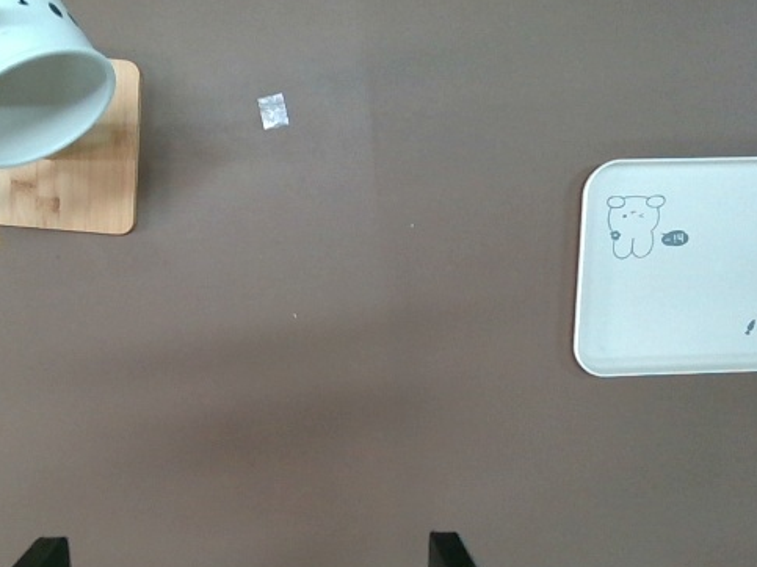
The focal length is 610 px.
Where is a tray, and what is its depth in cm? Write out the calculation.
Position in the image: (682, 288)
Edge pixels: (680, 160), (680, 373)
Span in the image = 373 − 160 = 213 px
Physical span ≈ 21.9 cm
Depth = focal length × physical span / span in the image = 610 × 21.9 / 213 = 62.7 cm
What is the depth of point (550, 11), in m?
0.567
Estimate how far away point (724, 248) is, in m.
0.614
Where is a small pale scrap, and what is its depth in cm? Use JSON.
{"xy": [271, 107], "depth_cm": 57.4}
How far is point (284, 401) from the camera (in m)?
0.627
